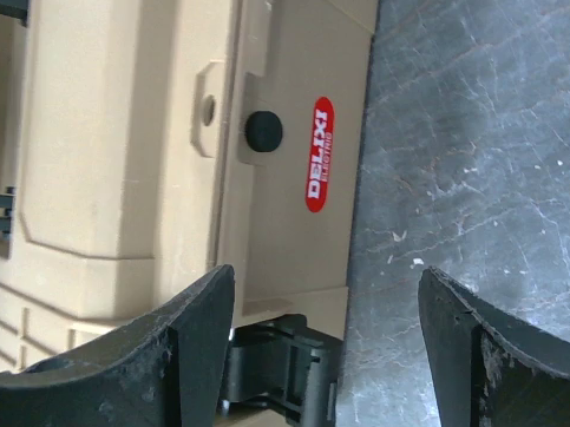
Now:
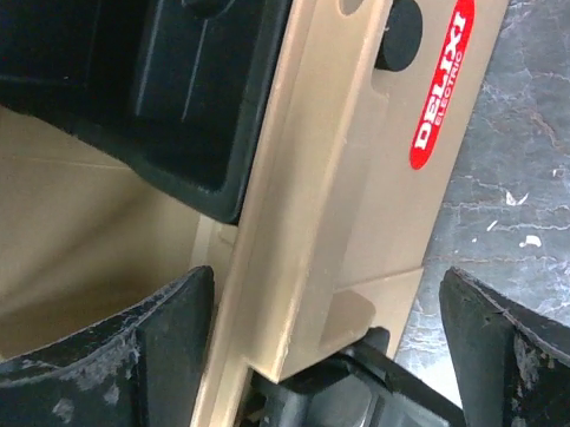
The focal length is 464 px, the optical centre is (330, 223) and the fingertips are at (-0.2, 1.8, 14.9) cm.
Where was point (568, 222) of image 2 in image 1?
[435, 242]
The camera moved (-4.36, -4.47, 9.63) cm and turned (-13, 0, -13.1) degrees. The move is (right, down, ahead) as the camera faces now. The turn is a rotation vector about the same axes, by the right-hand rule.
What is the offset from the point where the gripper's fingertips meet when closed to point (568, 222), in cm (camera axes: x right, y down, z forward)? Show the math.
In image 1: (435, 242)
Lens distortion: small
With the camera's turn undone = (435, 242) rotated by (13, 0, 13.1) degrees = (441, 160)
Disparity in x = 441 - 568 = -127 px
Pixels from centre = 441 - 330 = 111 px
Depth = (focal length * move right - pixels from centre * move ahead) / disparity = (464 * (-4.36) - 111 * 9.63) / (-127) = (-2023.04 - 1068.93) / (-127) = -3091.97 / (-127) = 24.3 cm
Right of the camera = (x - centre x) * depth / focal length = (568 - 330) * 24.3 / 464 = 12.5 cm
Down from the camera = (y - centre y) * depth / focal length = (222 - 223) * 24.3 / 464 = -0.1 cm
Offset = (right, down, depth) - fingertips = (12.5, -0.1, 24.3) - (-0.2, 1.8, 14.9) = (12.7, -1.9, 9.4) cm
Between the fingers? no
